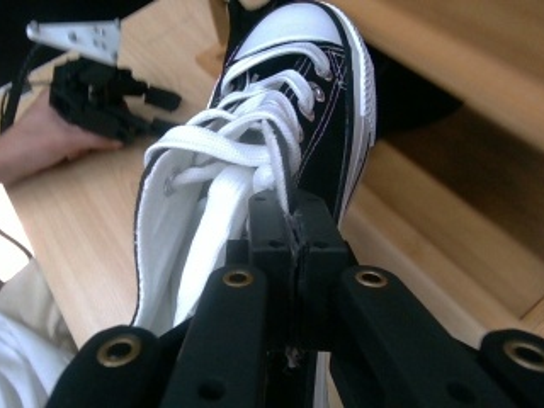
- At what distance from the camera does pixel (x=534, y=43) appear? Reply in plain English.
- It's about 19.2 cm away.
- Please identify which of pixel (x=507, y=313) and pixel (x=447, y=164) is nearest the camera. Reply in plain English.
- Pixel (x=507, y=313), by the look of it.
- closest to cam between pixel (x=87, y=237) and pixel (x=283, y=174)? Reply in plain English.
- Pixel (x=283, y=174), by the look of it.
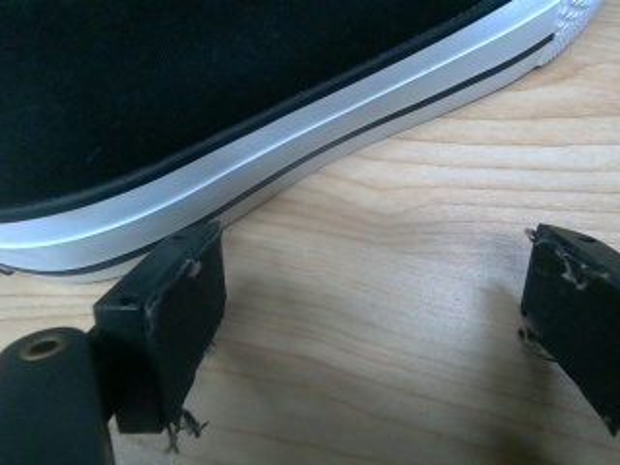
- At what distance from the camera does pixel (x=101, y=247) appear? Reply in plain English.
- It's about 9.5 cm away.
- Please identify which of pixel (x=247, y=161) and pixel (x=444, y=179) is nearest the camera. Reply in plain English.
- Pixel (x=247, y=161), by the look of it.
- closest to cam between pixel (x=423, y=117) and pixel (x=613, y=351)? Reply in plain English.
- Pixel (x=613, y=351), by the look of it.
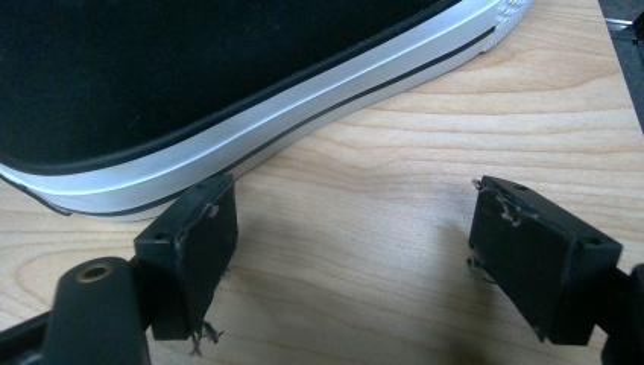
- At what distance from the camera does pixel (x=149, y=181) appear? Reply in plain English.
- It's about 9.0 cm away.
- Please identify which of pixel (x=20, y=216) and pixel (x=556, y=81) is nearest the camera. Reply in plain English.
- Pixel (x=20, y=216), by the look of it.
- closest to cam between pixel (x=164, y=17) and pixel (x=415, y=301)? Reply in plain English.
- Pixel (x=164, y=17), by the look of it.
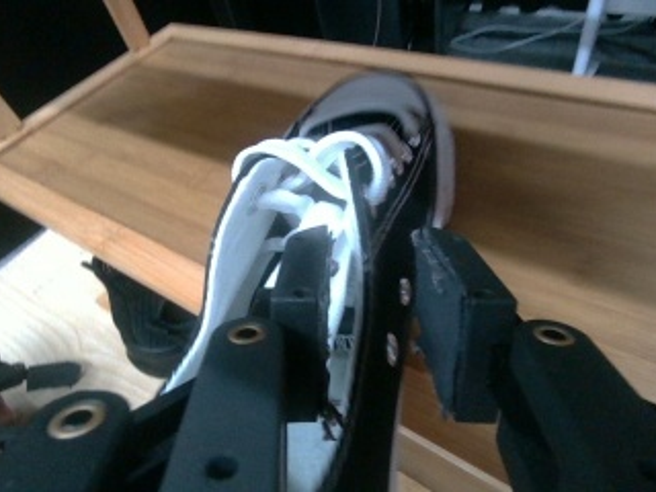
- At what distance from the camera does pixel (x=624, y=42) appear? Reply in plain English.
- It's about 167.3 cm away.
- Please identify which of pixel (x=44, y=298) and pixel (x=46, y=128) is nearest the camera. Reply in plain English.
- Pixel (x=46, y=128), by the look of it.
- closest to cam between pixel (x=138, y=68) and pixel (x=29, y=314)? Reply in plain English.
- Pixel (x=138, y=68), by the look of it.
